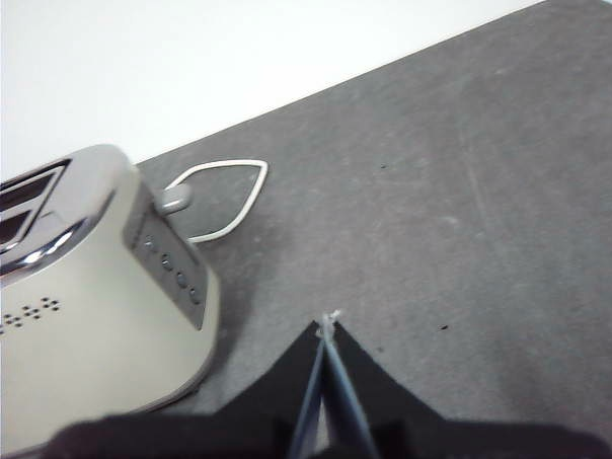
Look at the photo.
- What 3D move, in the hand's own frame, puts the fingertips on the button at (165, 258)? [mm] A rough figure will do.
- You'd move 129 millimetres left, 68 millimetres down and 211 millimetres forward.
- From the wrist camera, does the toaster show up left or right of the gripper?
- Left, as far as I can tell.
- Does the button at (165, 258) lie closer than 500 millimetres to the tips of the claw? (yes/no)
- Yes.
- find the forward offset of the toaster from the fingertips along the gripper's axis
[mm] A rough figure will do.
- 156 millimetres or so.
